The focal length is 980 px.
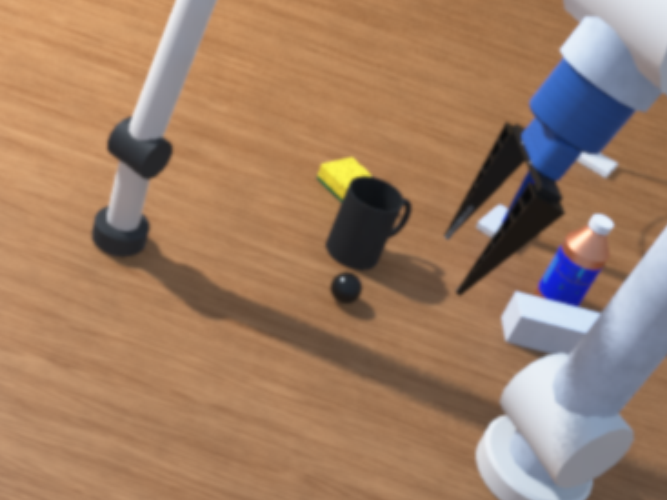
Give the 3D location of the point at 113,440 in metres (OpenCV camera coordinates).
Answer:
(-0.233, 0.202, 1.033)

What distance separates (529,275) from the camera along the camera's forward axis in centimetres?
151.0

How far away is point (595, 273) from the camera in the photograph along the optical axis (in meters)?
1.410

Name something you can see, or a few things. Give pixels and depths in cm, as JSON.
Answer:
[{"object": "mug", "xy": [364, 224], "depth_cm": 133.7}, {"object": "bottle", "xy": [577, 264], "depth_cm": 139.9}, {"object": "block", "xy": [546, 324], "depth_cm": 134.7}]

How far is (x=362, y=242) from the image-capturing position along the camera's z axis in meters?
1.356

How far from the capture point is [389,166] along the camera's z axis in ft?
5.342

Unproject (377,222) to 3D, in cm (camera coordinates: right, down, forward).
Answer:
(5.9, -3.7, 133.5)

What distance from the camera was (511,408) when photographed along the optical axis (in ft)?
3.705

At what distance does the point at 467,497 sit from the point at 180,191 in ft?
1.918

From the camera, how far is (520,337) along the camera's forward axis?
136.2cm

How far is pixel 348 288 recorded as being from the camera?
1.293 metres

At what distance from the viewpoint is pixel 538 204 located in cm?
71.4
